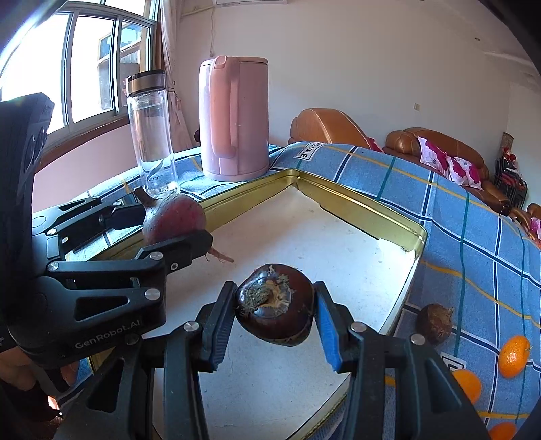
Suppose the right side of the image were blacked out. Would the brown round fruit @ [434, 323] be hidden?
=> Yes
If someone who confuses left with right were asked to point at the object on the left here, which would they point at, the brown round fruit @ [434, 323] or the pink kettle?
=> The brown round fruit
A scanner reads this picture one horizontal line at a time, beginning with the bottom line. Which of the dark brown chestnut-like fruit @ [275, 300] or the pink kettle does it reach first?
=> The dark brown chestnut-like fruit
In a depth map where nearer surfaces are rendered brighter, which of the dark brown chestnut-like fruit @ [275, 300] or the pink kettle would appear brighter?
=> The dark brown chestnut-like fruit
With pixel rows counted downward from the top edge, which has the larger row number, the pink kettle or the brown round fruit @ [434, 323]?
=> The brown round fruit
